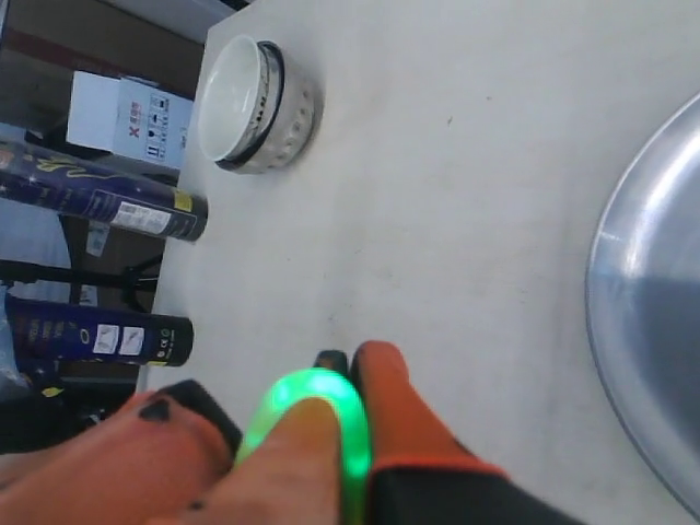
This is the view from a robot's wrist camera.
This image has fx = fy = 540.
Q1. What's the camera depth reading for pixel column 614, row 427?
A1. ~11.7in

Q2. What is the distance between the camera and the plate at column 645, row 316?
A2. ~11.4in

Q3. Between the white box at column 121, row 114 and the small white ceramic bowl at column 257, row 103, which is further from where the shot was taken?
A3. The white box

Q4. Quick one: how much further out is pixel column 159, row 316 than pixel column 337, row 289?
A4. ~6.4in

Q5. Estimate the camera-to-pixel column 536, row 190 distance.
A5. ~14.0in

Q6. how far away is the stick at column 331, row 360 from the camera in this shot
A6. ~4.4in

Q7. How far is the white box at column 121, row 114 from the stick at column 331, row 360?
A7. ~61.4in

